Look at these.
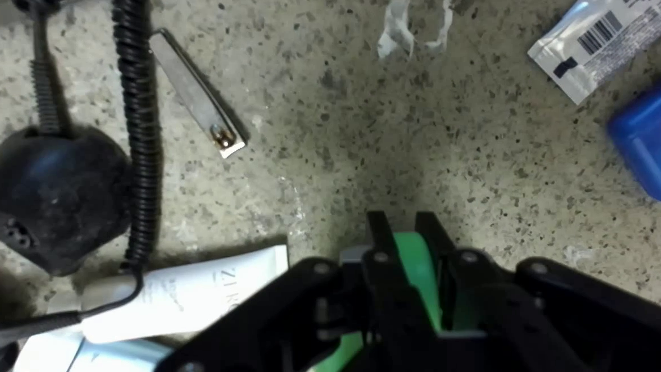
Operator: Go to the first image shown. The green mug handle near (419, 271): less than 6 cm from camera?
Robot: no
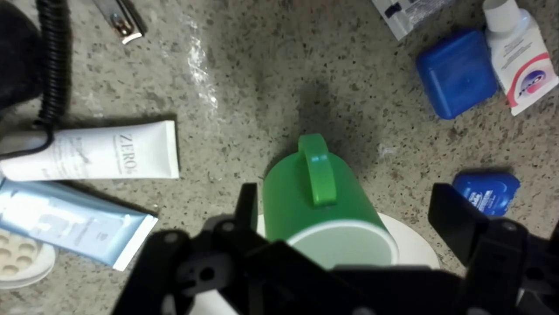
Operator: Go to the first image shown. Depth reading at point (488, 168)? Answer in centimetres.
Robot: 20.4 cm
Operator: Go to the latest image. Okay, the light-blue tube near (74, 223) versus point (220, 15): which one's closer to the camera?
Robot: point (220, 15)
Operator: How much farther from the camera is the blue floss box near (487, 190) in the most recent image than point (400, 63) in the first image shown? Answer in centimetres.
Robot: 7.5 cm
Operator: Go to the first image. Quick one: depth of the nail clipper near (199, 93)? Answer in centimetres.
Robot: 17.7 cm
